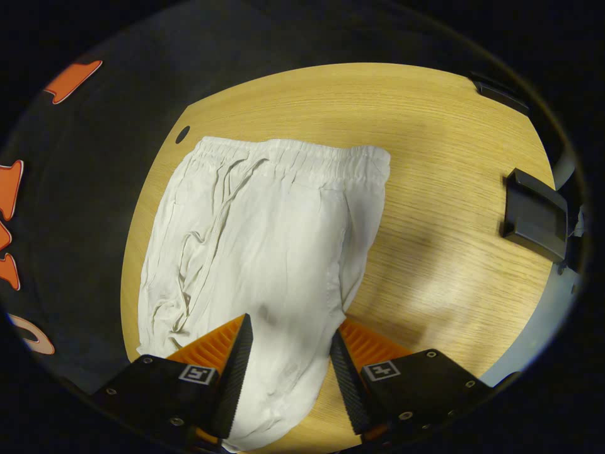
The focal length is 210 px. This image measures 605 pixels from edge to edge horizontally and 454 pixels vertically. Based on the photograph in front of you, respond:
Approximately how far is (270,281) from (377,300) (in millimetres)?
86

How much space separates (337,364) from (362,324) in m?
0.042

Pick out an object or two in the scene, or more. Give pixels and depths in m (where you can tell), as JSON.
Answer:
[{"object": "wooden table", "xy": [445, 189], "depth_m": 0.119}, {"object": "dark stand", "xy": [537, 214]}, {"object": "loose drawstring", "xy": [222, 208], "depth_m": 0.203}]

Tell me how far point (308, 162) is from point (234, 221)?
0.320ft

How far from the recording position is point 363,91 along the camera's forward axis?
0.174m

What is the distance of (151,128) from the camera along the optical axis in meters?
0.409

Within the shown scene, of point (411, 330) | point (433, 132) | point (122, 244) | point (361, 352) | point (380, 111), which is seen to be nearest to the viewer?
point (361, 352)

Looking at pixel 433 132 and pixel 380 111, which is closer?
pixel 433 132

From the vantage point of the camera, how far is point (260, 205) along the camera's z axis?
18.4 centimetres

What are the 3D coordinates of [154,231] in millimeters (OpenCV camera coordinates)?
(-255, 8, 283)

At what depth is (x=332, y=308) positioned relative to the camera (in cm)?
13.0

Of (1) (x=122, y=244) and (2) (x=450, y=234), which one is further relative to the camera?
(1) (x=122, y=244)

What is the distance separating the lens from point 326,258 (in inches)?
5.58

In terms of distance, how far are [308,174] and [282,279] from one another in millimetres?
101

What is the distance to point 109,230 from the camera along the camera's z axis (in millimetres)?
383

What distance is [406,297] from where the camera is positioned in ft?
0.379

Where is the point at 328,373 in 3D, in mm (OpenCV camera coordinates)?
(24, 131, 120)

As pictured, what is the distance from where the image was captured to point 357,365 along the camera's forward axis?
0.071 m
